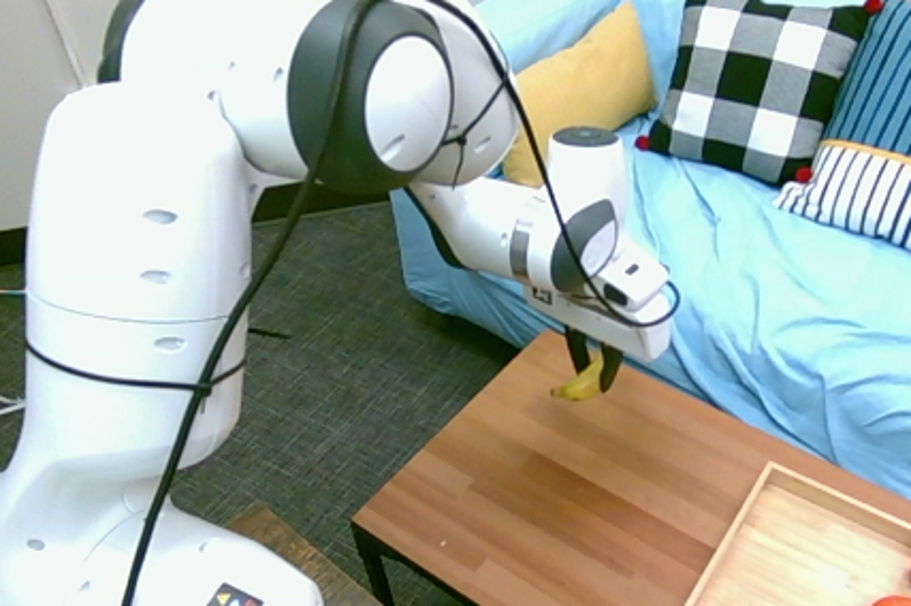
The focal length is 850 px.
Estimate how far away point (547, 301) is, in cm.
103.9
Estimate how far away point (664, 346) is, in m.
0.961
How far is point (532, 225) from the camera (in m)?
0.812
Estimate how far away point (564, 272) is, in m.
0.814
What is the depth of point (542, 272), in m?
0.825
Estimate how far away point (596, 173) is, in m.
0.833
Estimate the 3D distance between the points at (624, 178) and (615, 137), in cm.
4.3
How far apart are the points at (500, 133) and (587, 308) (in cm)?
40.4
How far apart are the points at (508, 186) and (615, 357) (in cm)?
27.3
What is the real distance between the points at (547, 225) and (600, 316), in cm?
20.0
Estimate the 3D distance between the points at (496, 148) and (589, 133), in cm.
25.9
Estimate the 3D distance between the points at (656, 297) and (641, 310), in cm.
2.7
